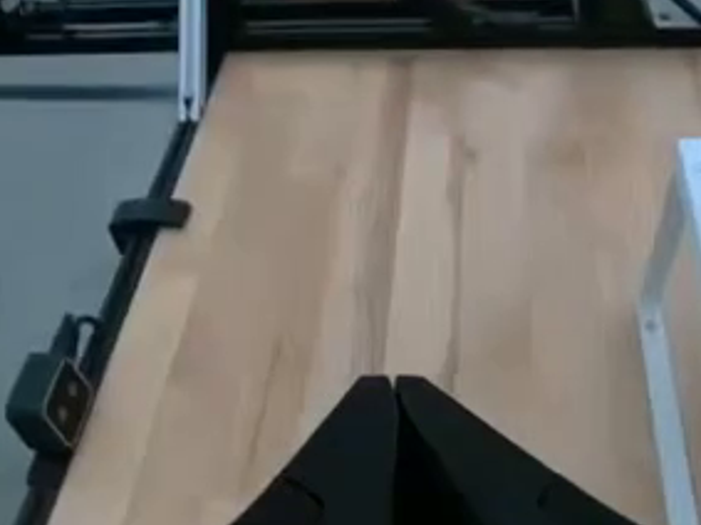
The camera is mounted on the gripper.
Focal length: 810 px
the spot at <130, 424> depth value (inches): 20
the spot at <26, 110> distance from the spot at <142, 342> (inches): 68
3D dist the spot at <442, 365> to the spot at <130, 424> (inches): 8
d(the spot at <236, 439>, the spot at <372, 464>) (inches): 17
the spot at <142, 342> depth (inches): 22
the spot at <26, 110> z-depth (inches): 81
